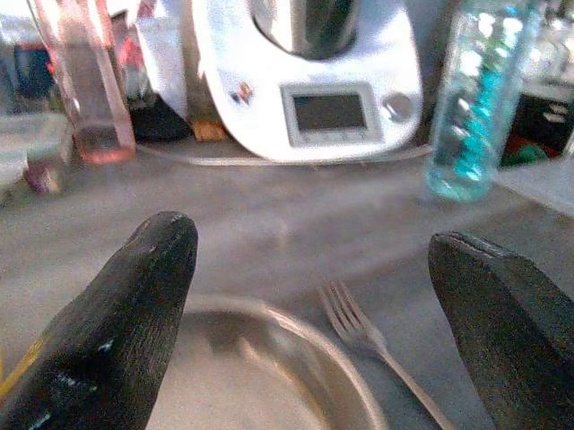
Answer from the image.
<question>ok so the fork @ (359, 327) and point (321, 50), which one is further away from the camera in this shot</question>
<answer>point (321, 50)</answer>
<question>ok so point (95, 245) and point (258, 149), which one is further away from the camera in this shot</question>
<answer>point (258, 149)</answer>
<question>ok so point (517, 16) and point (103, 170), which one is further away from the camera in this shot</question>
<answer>point (103, 170)</answer>
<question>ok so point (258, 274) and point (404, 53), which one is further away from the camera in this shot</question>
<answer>point (404, 53)</answer>
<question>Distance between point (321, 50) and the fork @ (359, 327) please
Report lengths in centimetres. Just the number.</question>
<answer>35.8</answer>
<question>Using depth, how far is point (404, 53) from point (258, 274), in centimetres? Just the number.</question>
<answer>39.6</answer>
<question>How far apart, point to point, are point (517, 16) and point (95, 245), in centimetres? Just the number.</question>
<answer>39.5</answer>
